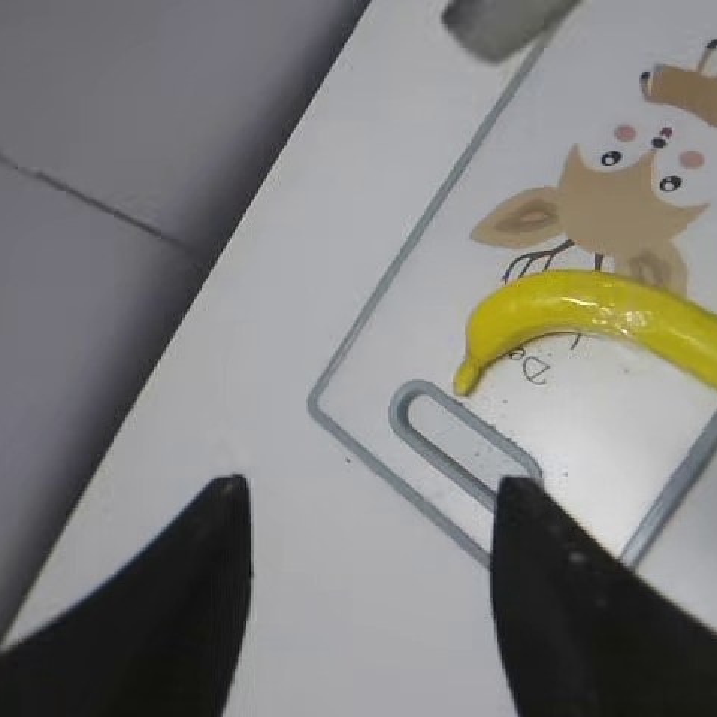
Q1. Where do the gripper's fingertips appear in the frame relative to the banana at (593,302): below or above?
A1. Below.

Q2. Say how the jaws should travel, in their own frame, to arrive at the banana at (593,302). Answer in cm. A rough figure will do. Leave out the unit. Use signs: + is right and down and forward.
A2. (+13, +5, +28)

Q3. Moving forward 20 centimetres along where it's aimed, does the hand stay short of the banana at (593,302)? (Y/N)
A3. Y.

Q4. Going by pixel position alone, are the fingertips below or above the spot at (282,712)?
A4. Above.

